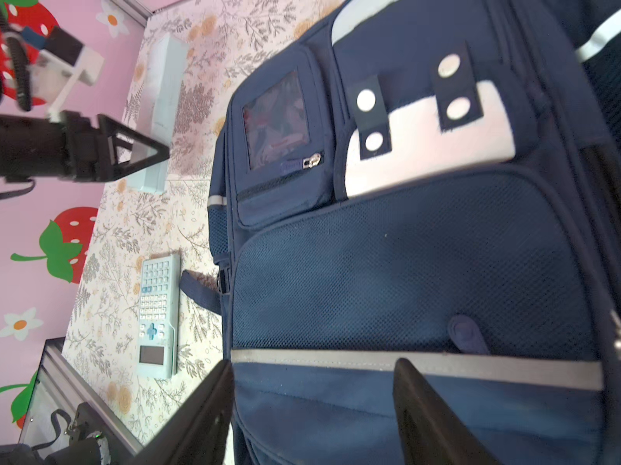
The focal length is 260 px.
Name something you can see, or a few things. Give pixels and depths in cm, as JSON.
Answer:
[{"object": "light blue calculator", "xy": [156, 314], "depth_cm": 39.1}]

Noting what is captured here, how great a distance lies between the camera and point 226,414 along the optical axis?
0.090m

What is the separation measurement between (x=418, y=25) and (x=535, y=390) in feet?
0.721

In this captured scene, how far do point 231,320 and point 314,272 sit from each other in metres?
0.092

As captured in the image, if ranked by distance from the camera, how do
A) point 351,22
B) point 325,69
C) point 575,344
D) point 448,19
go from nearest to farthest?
point 575,344, point 448,19, point 351,22, point 325,69

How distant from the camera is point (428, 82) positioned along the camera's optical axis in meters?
0.182

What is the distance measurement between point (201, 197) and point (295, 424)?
327 mm

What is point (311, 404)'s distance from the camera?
17.0 cm

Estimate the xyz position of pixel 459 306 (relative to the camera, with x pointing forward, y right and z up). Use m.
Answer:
(0.133, 0.076, -0.035)

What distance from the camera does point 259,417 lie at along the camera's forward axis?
189 millimetres

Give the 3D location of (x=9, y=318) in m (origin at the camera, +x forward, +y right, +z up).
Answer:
(0.531, -0.601, -0.160)

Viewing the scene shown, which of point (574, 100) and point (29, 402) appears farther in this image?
point (29, 402)

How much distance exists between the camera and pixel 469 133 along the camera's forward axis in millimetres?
159

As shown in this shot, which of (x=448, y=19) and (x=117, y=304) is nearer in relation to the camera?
(x=448, y=19)

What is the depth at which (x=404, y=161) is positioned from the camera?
7.16 inches

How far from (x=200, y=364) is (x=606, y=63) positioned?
0.461 m

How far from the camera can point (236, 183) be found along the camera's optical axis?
0.951 ft

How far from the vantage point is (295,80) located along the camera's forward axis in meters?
0.263
